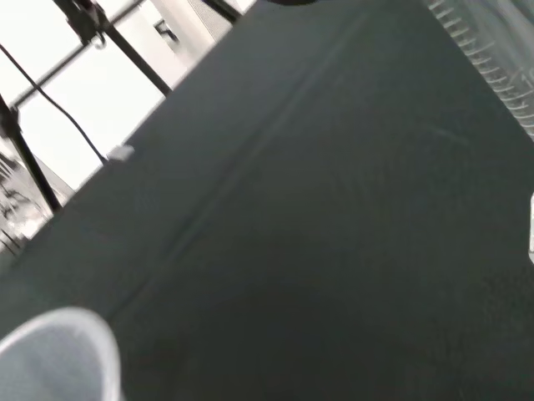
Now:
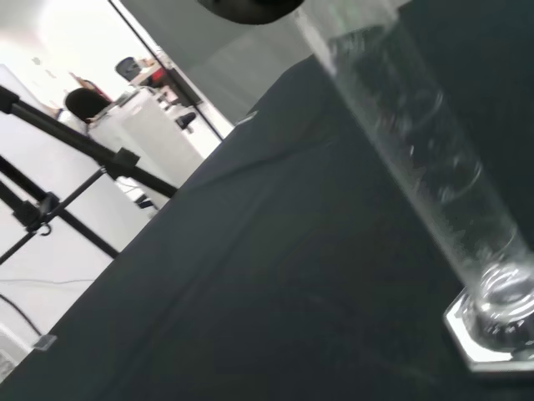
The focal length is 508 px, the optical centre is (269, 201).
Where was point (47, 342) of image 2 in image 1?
[126, 153]
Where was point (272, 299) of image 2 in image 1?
[384, 129]
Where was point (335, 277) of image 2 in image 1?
[460, 113]
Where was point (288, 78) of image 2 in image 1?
out of view
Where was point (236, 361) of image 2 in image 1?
[350, 181]
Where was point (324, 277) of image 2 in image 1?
[447, 112]
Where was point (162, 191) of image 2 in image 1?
[224, 13]
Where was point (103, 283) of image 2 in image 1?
[173, 102]
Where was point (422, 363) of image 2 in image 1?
out of view
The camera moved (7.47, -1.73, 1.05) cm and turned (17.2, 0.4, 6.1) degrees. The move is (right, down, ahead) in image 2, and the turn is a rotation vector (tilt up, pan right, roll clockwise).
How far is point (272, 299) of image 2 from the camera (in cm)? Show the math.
Match in image 1: (384, 129)
Lens distortion: small
With the camera's turn undone = (384, 129) rotated by (-17.2, -0.4, -6.1) degrees = (380, 271)
Disparity in x = 380 - 272 = 108 px
Pixels from centre = 380 - 269 = 111 px
Depth = (focal length * move right - pixels from centre * move ahead) / disparity = (508 * 7.47 - 111 * 1.05) / 108 = (3794.76 - 116.55) / 108 = 3678.21 / 108 = 34.1 cm
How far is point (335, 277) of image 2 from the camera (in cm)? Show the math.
Match in image 1: (460, 113)
Lens distortion: small
With the camera's turn undone = (460, 113) rotated by (-17.2, -0.4, -6.1) degrees = (451, 247)
Disparity in x = 451 - 335 = 116 px
Pixels from centre = 451 - 269 = 182 px
Depth = (focal length * move right - pixels from centre * move ahead) / disparity = (508 * 7.47 - 182 * 1.05) / 116 = (3794.76 - 191.1) / 116 = 3603.66 / 116 = 31.1 cm
